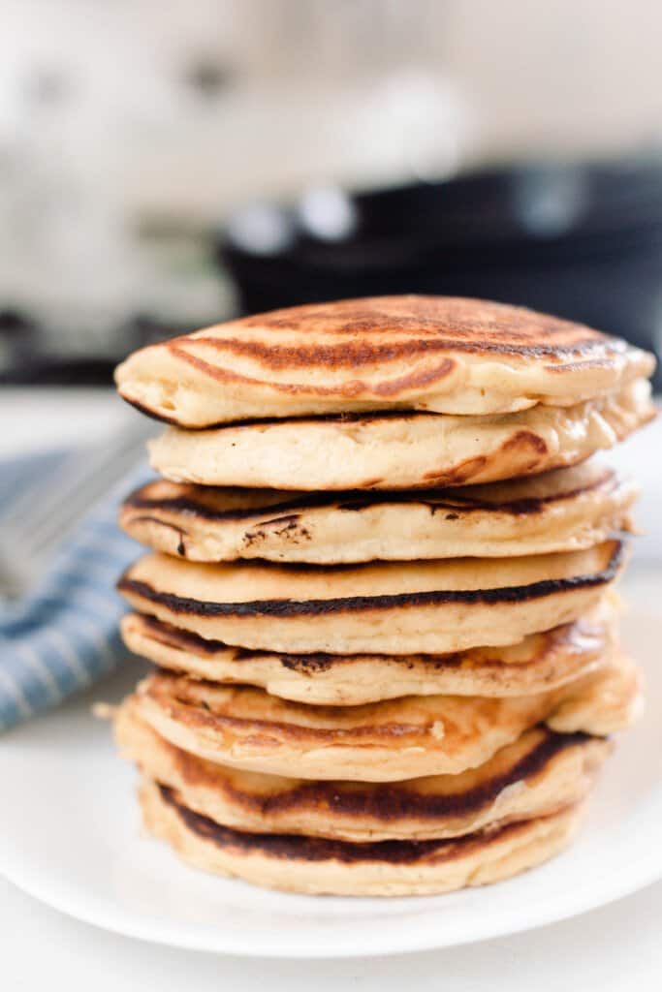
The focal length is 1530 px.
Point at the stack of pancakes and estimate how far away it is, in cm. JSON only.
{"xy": [378, 589], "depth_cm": 32.1}
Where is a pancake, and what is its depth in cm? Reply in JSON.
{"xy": [377, 363], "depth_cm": 31.2}
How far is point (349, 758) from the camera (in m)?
0.33
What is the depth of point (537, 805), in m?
0.34
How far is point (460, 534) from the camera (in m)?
0.32
